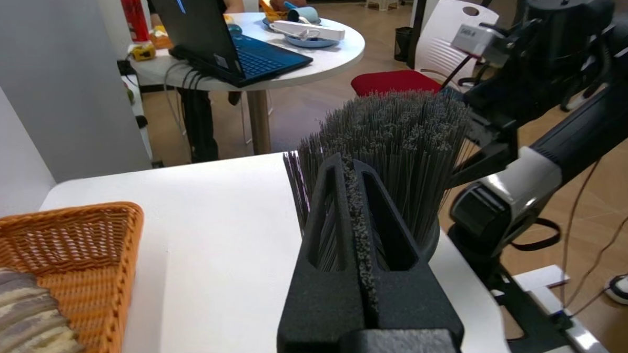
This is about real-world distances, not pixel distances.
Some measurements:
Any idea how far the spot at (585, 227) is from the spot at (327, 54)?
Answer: Around 132.6 centimeters
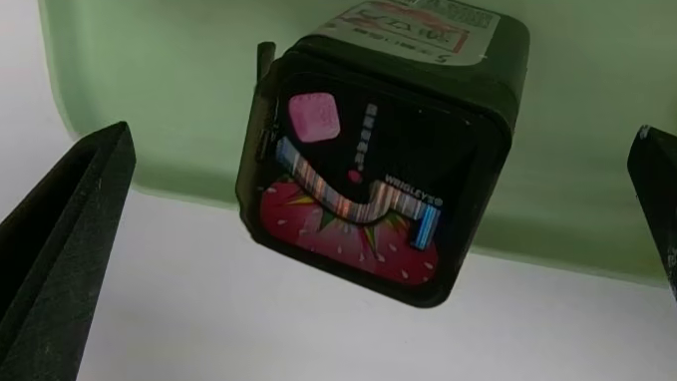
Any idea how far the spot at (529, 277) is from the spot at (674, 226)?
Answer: Around 10.1 centimeters
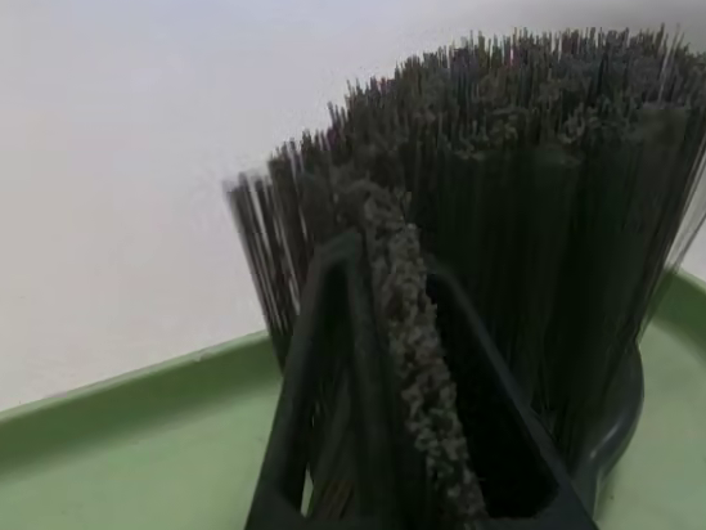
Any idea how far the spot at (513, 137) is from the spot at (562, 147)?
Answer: Around 0.6 centimeters
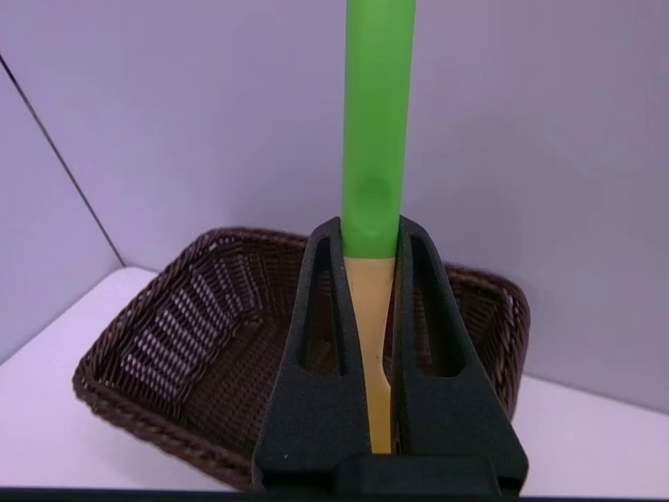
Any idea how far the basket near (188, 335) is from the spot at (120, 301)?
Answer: Around 19.2 centimeters
